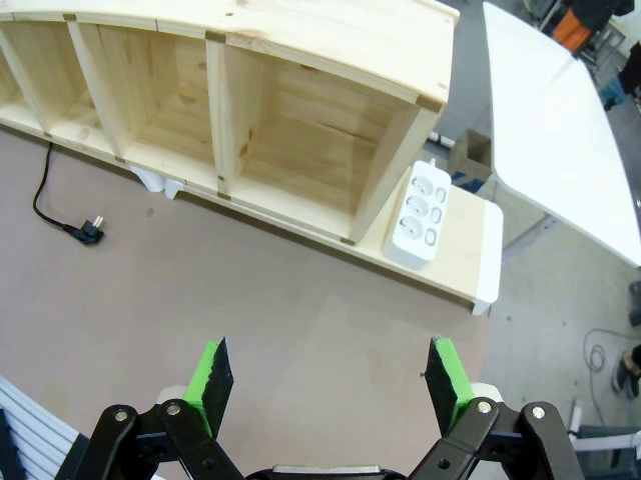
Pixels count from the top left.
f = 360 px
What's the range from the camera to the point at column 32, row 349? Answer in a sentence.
Along the camera's viewing axis, the point at column 32, row 349 is 16.1 inches out.
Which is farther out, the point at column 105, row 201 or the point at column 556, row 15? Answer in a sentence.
Of the point at column 105, row 201 and the point at column 556, row 15, the one farther from the camera is the point at column 556, row 15.
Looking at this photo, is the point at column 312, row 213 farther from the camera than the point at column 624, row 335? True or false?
false
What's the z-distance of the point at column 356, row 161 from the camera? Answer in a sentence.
Seen from the camera, the point at column 356, row 161 lies at a depth of 22.3 inches.
